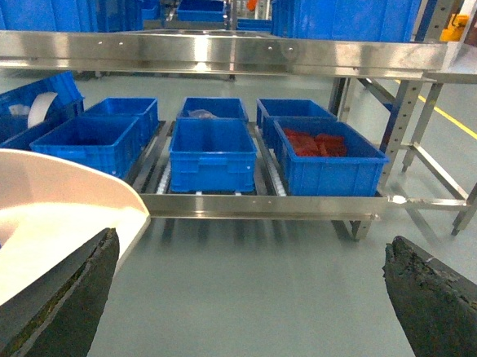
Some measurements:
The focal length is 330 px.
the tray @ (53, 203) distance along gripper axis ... 15.4 centimeters.
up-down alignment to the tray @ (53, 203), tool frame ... 10.4 centimeters down.
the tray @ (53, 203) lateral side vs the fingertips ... Left.
